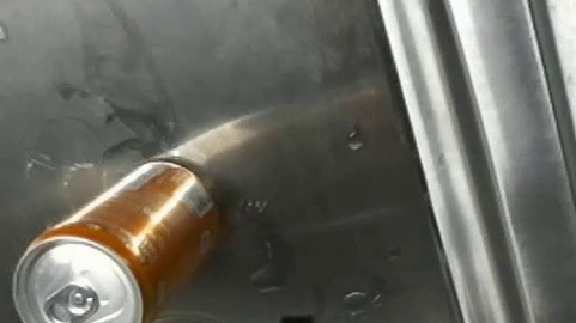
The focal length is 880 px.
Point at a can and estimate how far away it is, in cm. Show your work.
Location: (108, 262)
Endpoints: (74, 214), (163, 303)
Size in the image = √((163 − 74)² + (303 − 214)²) = 126 px
True size ≈ 5.1 cm
Distance = focal length × true size ÷ size in the image = 880 × 5.1 ÷ 126 = 35.6 cm
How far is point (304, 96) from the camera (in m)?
0.42
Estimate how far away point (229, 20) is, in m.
0.41
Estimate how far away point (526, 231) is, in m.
0.29
